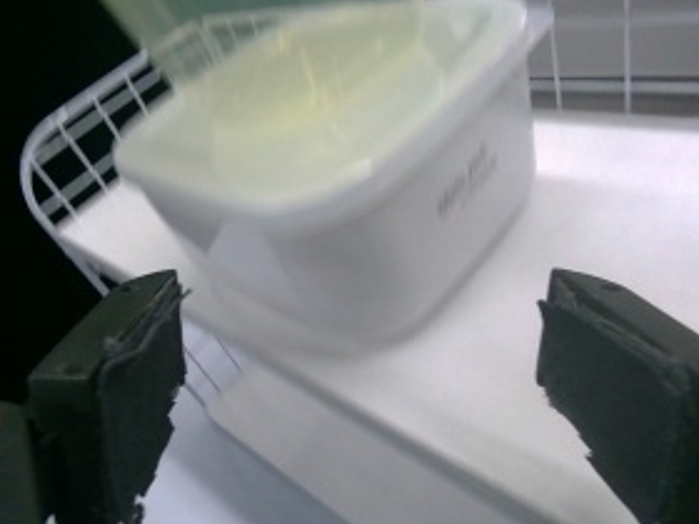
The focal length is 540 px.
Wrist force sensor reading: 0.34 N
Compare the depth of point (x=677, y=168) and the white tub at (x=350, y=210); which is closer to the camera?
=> white tub at (x=350, y=210)
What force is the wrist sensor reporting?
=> The wrist sensor is reporting 0.34 N.
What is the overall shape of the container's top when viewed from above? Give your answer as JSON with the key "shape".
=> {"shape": "rectangle with rounded corners"}
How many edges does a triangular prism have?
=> A triangular prism has nine edges.
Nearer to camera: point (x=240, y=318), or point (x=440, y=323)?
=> point (x=440, y=323)
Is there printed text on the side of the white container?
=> Yes, there is.
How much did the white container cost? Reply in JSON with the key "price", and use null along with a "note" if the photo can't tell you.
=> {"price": null, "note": "The photo can't show what the container cost."}
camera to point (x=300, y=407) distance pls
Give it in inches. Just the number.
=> 15.6
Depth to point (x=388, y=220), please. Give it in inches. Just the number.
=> 5.6
